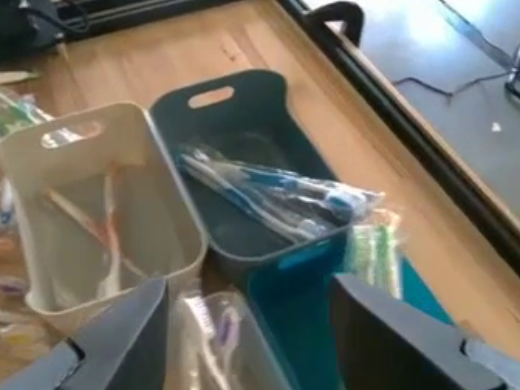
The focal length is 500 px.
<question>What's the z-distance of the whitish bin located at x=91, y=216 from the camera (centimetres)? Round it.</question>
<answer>That's 48 centimeters.</answer>
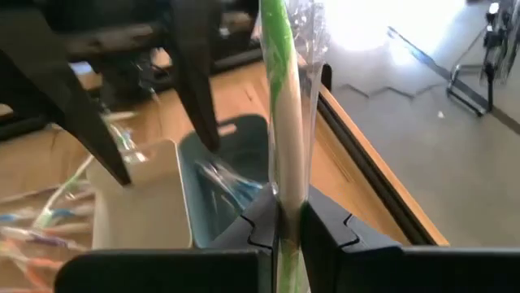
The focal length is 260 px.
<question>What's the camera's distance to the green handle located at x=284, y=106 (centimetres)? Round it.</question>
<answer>Looks like 8 centimeters.</answer>
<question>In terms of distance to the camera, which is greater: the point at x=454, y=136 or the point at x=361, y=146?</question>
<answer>The point at x=454, y=136 is further.</answer>
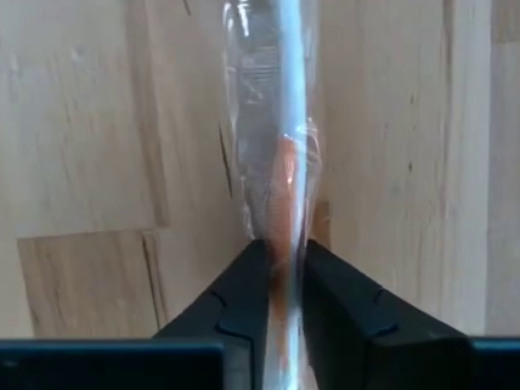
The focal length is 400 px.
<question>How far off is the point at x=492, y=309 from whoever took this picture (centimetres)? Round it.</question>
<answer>Roughly 11 centimeters.</answer>
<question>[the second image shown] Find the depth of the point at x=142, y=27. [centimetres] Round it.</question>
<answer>14 centimeters or so.</answer>
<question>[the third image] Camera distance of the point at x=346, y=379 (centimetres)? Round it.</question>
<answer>I'd estimate 7 centimeters.</answer>
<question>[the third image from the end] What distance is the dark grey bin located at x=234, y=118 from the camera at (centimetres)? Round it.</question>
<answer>Its depth is about 53 centimeters.</answer>
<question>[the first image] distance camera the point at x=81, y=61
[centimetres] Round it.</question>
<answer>Maybe 62 centimeters.</answer>
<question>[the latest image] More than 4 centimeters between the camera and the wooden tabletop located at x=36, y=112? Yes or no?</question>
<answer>yes</answer>
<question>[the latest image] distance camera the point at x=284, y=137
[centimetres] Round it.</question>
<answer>The camera is 10 centimeters from the point at x=284, y=137.</answer>
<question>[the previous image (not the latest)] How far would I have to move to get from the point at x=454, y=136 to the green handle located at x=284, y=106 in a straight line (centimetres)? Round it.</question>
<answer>Around 171 centimeters.</answer>
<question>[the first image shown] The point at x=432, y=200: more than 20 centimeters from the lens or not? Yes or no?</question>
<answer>yes</answer>
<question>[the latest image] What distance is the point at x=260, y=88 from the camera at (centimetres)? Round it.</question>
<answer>That's 9 centimeters.</answer>
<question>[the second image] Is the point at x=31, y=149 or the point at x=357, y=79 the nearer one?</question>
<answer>Should be the point at x=31, y=149.</answer>
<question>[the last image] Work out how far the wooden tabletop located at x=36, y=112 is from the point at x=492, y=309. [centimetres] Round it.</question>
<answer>About 13 centimeters, straight-line.</answer>
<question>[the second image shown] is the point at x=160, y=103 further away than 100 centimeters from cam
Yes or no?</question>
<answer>no</answer>
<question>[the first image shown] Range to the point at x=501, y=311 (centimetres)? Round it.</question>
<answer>About 45 centimeters.</answer>
